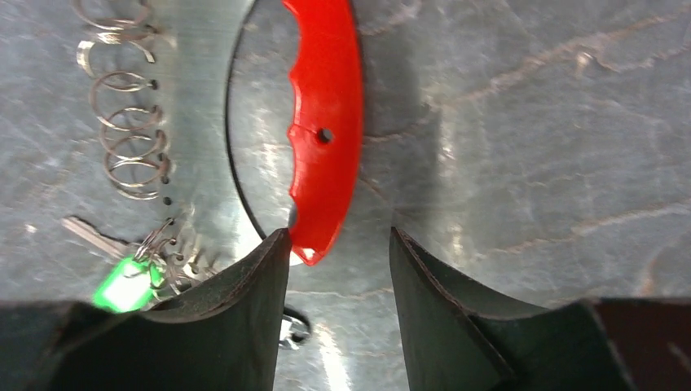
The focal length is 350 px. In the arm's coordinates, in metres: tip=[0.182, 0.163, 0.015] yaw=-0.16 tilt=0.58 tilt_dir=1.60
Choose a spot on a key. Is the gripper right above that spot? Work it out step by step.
Key: at (111, 246)
Where the gripper would land: (340, 234)
Error right in the image ≈ -0.115 m
Error up in the image ≈ -0.013 m
Image right, in the arm's axes = (cos(yaw), sin(yaw)) = (cos(-0.16), sin(-0.16)) = (0.987, -0.159)
Image up, in the arm's axes = (-sin(yaw), cos(yaw)) = (0.159, 0.987)
Move = error right · image right + error up · image up = -0.115 · (0.987, -0.159) + (-0.013) · (0.159, 0.987) = (-0.116, 0.005) m
Target = tip + move = (0.182, 0.163) + (-0.116, 0.005) = (0.066, 0.168) m
Distance to move = √((-0.116)² + 0.005²) = 0.116 m
Lined up (within 0.02 m)? 0.116 ≥ 0.02, so no
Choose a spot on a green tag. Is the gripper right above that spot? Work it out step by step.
Green tag: at (123, 295)
Where the gripper would land: (340, 234)
Error right in the image ≈ -0.114 m
Error up in the image ≈ -0.040 m
Image right, in the arm's axes = (cos(yaw), sin(yaw)) = (cos(-0.16), sin(-0.16)) = (0.987, -0.159)
Image up, in the arm's axes = (-sin(yaw), cos(yaw)) = (0.159, 0.987)
Move = error right · image right + error up · image up = -0.114 · (0.987, -0.159) + (-0.040) · (0.159, 0.987) = (-0.119, -0.021) m
Target = tip + move = (0.182, 0.163) + (-0.119, -0.021) = (0.063, 0.142) m
Distance to move = √((-0.119)² + (-0.021)²) = 0.121 m
Lined up (within 0.02 m)? 0.121 ≥ 0.02, so no
